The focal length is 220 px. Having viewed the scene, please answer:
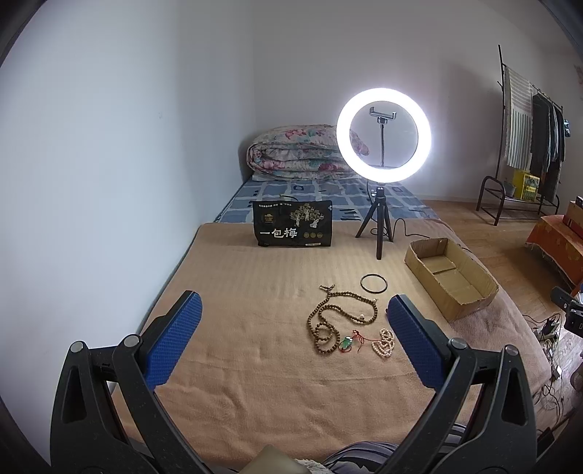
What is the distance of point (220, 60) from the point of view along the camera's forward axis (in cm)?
80.8

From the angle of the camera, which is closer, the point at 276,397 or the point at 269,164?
the point at 276,397

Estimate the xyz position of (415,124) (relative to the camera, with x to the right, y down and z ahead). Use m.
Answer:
(0.320, -0.274, 0.475)

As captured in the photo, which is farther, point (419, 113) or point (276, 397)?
point (419, 113)

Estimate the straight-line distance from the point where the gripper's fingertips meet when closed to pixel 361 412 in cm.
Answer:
30.7

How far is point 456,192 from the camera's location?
1821 millimetres

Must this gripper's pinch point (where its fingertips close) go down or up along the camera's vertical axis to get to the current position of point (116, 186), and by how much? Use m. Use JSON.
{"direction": "up", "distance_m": 0.125}

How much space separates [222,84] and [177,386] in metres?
1.15

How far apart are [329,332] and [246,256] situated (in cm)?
34.5

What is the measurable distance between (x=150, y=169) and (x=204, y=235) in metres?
0.33

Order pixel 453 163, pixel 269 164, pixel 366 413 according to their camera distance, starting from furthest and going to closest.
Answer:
pixel 453 163 > pixel 269 164 > pixel 366 413

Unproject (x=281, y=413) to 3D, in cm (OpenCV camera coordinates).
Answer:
(-1.8, 29.1, 26.9)

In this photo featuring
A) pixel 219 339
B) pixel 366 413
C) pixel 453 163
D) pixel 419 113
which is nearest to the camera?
pixel 366 413

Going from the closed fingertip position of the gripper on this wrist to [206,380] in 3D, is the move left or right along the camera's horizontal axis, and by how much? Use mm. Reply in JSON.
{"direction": "left", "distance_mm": 155}

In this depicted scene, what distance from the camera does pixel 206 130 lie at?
0.79m

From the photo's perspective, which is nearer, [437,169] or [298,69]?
[298,69]

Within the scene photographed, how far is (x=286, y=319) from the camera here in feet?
1.47

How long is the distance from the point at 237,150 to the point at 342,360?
119.7 cm

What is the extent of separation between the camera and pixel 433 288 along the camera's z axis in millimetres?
443

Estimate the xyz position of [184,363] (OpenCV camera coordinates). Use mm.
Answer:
(-208, 258, 341)

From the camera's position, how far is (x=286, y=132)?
1261 mm

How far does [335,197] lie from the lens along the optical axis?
109.7 centimetres

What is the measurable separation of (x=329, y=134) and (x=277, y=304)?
1078 millimetres

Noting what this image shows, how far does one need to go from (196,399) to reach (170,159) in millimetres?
608

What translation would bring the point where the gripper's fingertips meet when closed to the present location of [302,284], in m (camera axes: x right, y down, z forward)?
(0.027, 0.100, 0.413)

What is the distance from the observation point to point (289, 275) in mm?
579

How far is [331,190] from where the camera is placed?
1181mm
